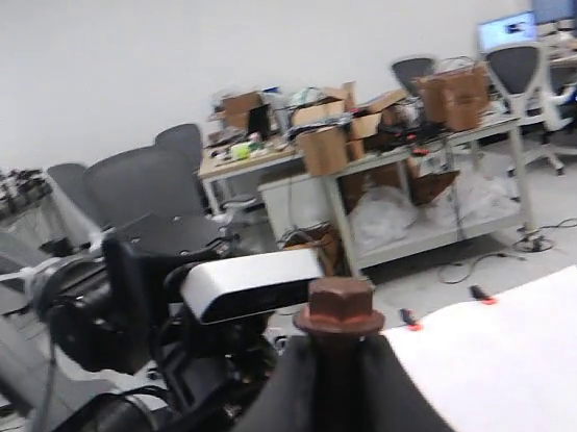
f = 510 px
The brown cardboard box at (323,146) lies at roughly 228.3 cm from the camera.
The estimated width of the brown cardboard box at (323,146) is 19.0 cm.
